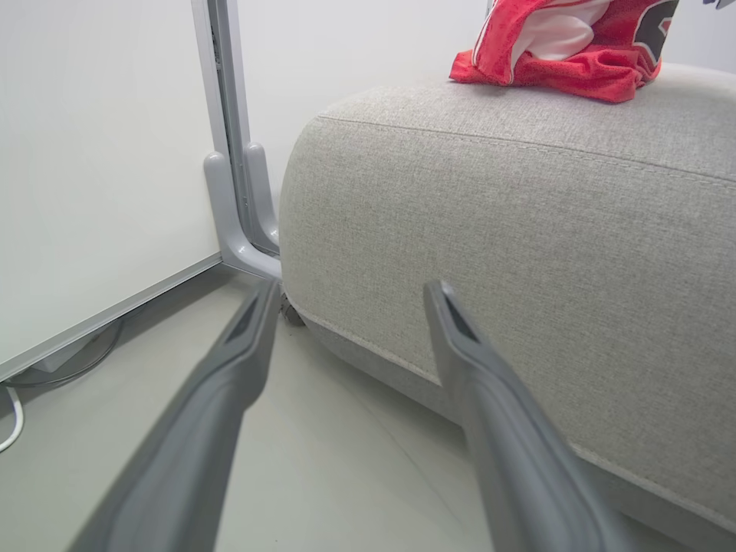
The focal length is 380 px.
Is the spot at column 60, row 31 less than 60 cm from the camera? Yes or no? yes
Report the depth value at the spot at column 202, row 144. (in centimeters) around 54.0 cm
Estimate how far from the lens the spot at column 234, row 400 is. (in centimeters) around 7.5 cm
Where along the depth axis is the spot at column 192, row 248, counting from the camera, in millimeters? around 587 mm
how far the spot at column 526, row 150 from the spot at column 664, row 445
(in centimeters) around 22.2 cm
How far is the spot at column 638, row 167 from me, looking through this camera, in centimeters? around 22.2 cm
